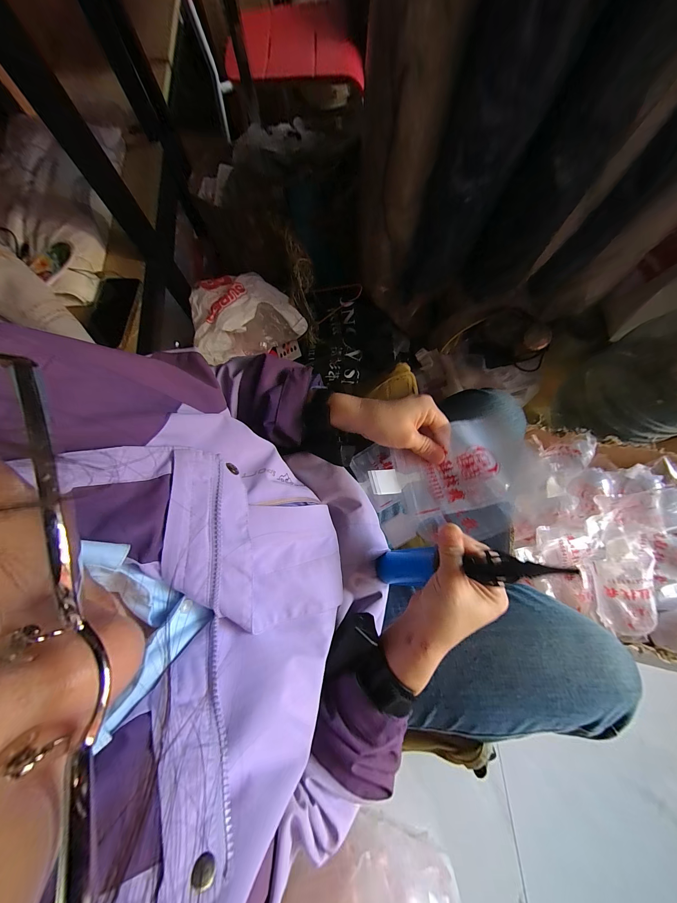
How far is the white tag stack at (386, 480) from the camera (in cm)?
33.4
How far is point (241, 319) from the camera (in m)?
0.612
